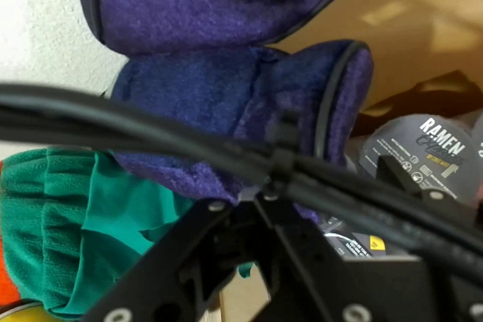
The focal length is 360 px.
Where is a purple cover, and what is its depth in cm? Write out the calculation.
Position in the image: (158, 8)
Endpoints: (84, 10), (320, 10)
Apparent span = 320 - 84 = 236 px
Real span: about 11.9 cm
Depth = focal length * real span / apparent span = 360 * 11.9 / 236 = 18.2 cm
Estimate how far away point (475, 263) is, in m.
0.086
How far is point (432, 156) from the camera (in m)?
0.317
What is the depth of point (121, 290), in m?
0.085
